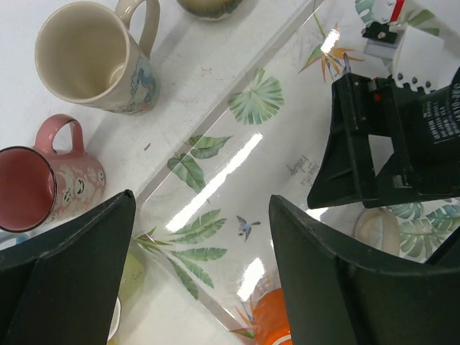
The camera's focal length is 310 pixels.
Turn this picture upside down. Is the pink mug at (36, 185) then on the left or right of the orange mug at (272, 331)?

Right

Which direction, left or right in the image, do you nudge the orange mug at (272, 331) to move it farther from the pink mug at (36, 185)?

Right

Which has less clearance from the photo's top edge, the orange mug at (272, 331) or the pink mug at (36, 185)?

The pink mug

